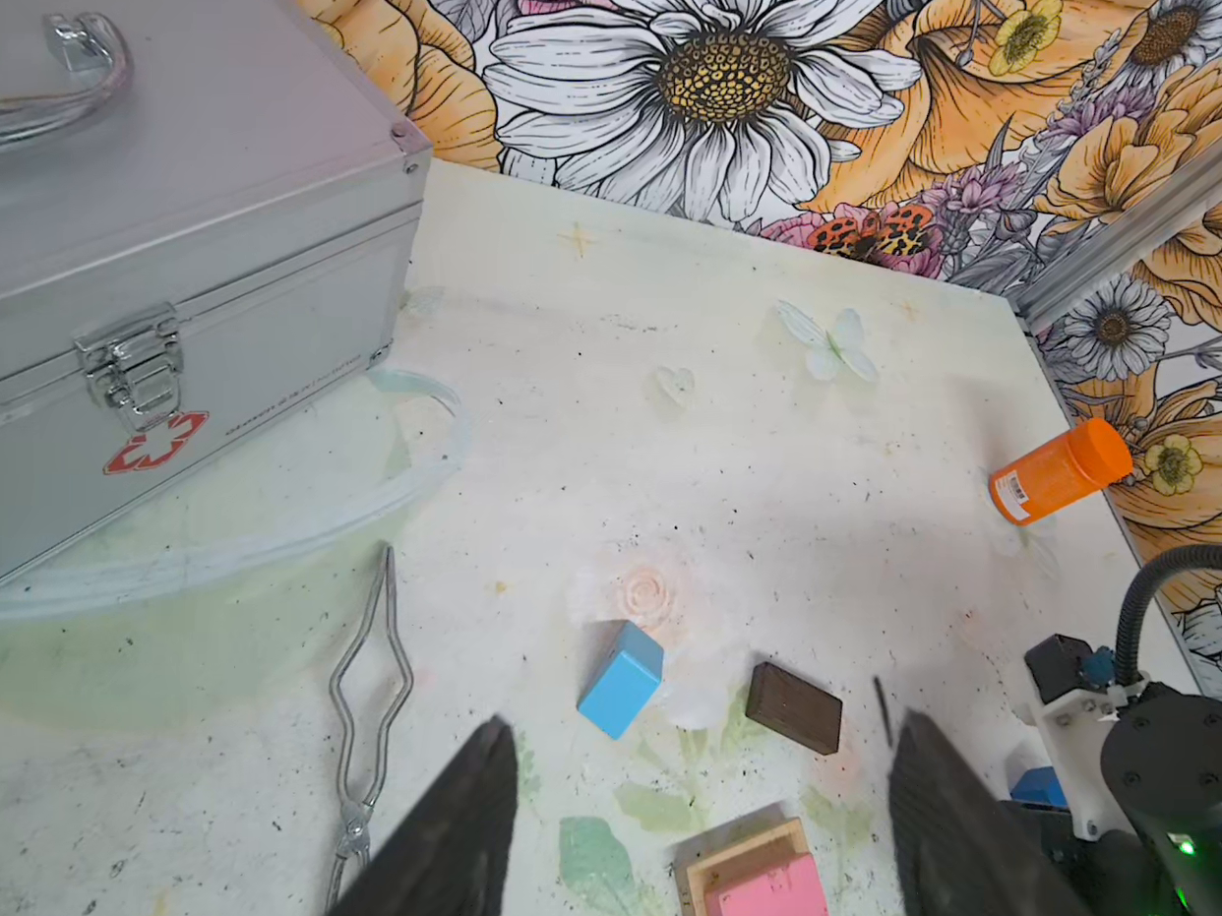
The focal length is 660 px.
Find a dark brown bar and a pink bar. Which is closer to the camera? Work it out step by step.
Dark brown bar: at (787, 704), depth: about 40.1 cm
Pink bar: at (762, 913), depth: about 32.4 cm
Comparison: 32.4 < 40.1
Closer: pink bar
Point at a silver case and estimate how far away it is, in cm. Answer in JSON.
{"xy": [230, 200], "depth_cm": 23.1}
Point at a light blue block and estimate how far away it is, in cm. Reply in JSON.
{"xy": [624, 688], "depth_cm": 35.6}
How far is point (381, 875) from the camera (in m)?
0.067
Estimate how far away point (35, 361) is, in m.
0.207
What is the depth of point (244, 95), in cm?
25.5
